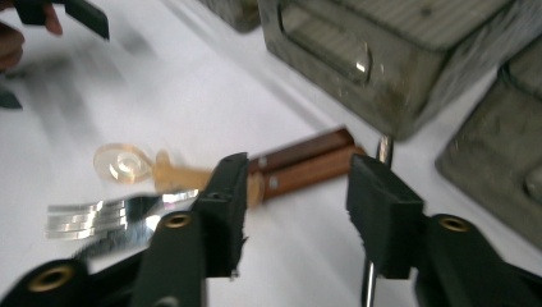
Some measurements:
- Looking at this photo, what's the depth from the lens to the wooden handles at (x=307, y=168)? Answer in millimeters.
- That's 174mm.
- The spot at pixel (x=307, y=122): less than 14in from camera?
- Yes.
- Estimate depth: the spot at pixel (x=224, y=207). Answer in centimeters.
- About 7.0cm from the camera.
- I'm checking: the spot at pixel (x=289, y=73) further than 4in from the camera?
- Yes.
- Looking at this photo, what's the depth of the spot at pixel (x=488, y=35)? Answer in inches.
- Maybe 5.5in.
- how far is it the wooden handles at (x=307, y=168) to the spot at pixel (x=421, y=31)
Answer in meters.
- I'd say 0.167m.
